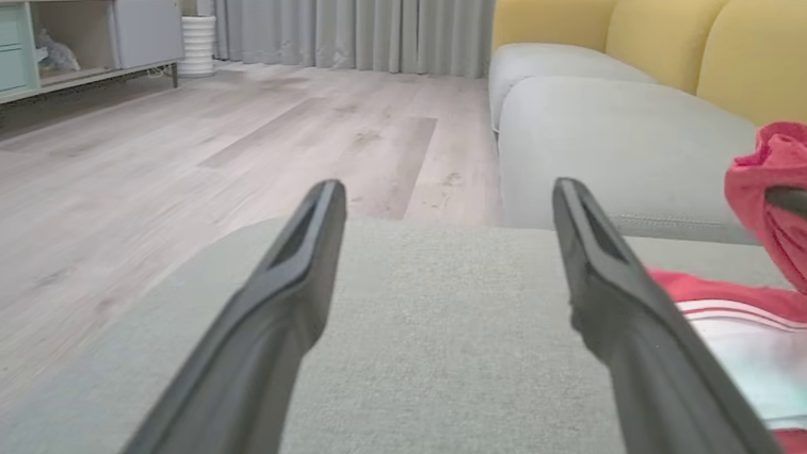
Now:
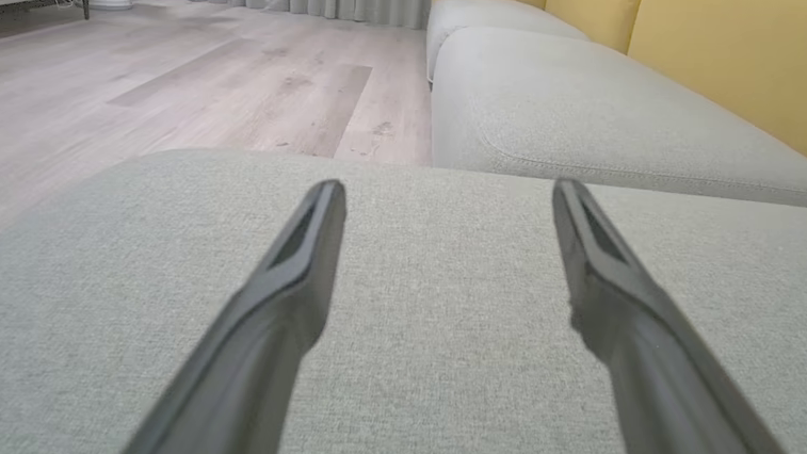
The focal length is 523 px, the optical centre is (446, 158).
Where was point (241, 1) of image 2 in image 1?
[311, 62]
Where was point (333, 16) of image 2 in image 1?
[397, 70]
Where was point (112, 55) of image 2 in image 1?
[199, 120]
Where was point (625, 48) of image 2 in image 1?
[693, 89]
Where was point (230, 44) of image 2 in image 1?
[304, 103]
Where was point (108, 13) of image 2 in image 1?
[194, 80]
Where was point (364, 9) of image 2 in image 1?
[425, 61]
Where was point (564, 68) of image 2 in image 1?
[634, 116]
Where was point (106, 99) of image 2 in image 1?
[196, 162]
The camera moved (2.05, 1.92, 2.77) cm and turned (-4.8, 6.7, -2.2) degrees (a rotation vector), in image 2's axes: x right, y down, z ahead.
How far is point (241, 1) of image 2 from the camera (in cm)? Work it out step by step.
Match in image 1: (311, 62)
Lens distortion: small
With the camera's turn undone = (311, 62) rotated by (4.8, -6.7, 2.2) degrees = (245, 5)
Disparity in x = 245 - 241 = 4 px, too small to triangulate
Depth: about 351.9 cm
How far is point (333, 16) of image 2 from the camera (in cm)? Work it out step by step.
Match in image 1: (397, 70)
Lens distortion: small
With the camera's turn undone = (397, 70) rotated by (4.8, -6.7, 2.2) degrees = (337, 19)
Disparity in x = 337 - 333 = 4 px, too small to triangulate
Depth: about 359.1 cm
